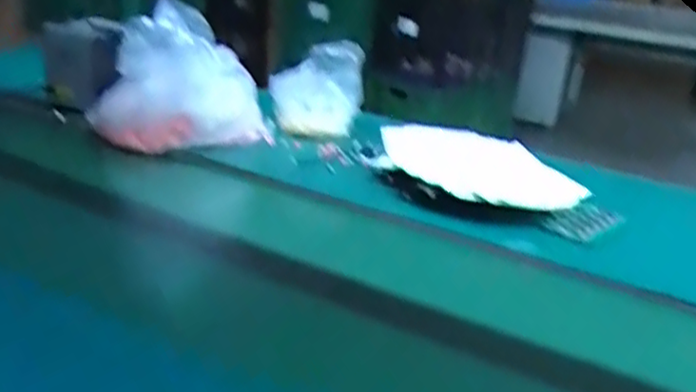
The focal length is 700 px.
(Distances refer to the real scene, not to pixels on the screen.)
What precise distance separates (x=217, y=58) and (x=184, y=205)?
25.6cm

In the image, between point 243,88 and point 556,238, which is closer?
point 556,238

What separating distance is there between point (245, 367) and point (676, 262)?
2.061ft

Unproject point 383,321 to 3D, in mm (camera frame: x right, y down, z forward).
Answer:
(42, 148, 834)

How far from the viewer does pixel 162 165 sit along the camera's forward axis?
1105 mm

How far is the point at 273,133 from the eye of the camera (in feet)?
4.15

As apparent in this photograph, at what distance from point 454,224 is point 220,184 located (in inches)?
15.39

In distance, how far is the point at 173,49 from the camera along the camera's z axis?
111.8cm

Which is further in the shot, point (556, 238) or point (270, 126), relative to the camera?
point (270, 126)

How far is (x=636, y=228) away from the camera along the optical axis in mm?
1009

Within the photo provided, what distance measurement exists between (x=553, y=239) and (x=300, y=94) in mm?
535

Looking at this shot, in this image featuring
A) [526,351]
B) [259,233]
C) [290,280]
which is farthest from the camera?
[259,233]

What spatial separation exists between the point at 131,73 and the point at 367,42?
1823 millimetres

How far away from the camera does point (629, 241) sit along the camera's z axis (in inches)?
39.83

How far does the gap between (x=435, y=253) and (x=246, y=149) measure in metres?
0.39

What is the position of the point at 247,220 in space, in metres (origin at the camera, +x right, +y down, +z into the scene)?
(-0.175, 0.042, 1.229)

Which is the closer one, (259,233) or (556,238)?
(556,238)

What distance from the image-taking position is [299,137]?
1291 millimetres

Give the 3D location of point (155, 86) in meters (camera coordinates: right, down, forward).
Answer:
(-0.295, -0.168, 1.080)

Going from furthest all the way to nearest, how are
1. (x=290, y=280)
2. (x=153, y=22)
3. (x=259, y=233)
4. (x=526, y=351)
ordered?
(x=259, y=233) → (x=153, y=22) → (x=290, y=280) → (x=526, y=351)

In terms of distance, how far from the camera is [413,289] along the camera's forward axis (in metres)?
1.16

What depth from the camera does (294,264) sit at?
91.8 cm

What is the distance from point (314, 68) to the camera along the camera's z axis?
4.152ft
